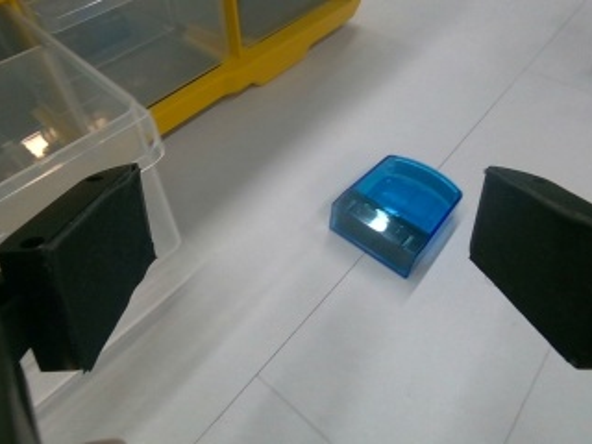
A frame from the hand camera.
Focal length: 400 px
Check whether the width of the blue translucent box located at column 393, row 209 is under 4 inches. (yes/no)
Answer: Yes
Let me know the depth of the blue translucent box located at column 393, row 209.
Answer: Its depth is about 0.201 metres.
